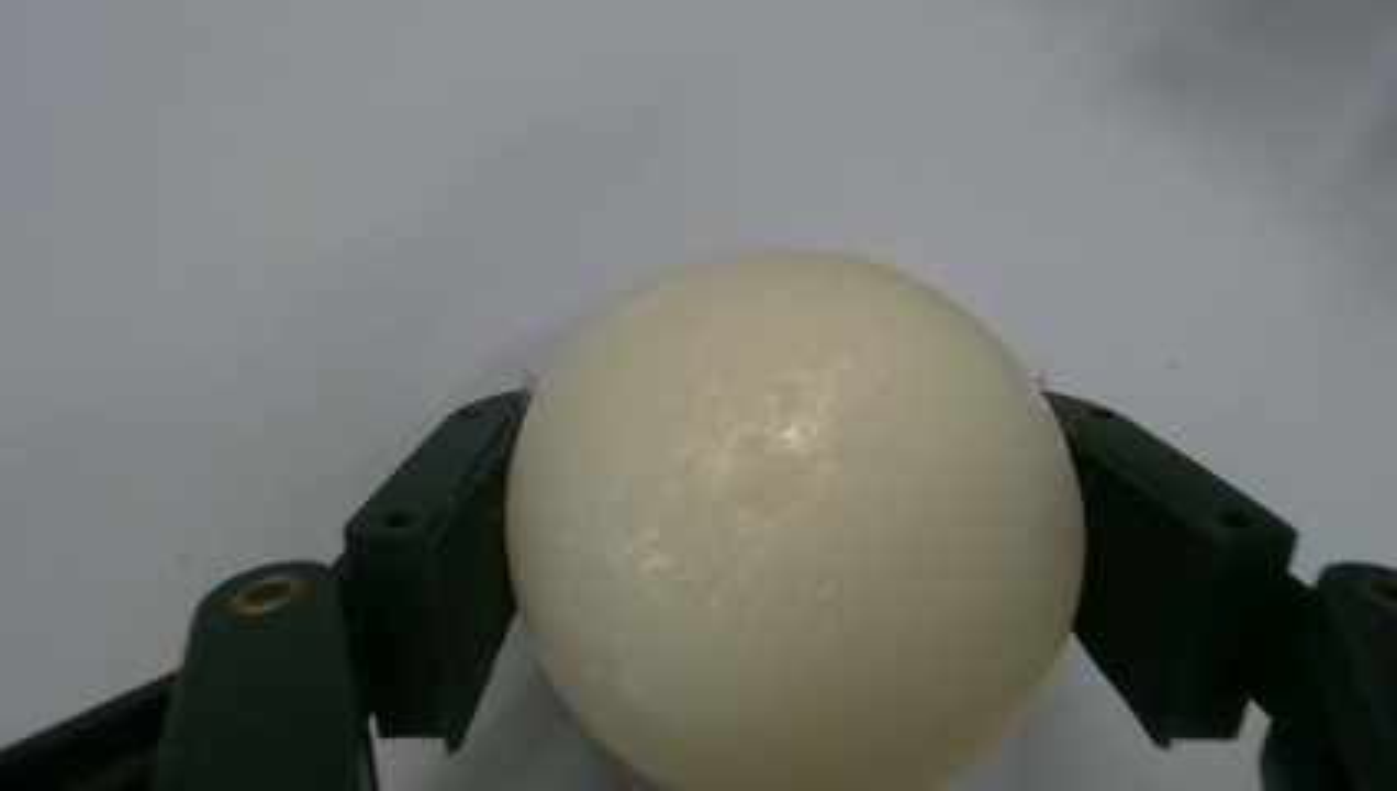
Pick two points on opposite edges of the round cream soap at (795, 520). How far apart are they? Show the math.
True size ≈ 6.1 cm
Opposite edges: (509, 520), (1079, 520)
Size in pixels = 1079 − 509 = 570 px
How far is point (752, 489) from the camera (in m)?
0.070
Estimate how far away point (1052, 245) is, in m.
0.140
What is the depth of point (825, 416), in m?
0.072
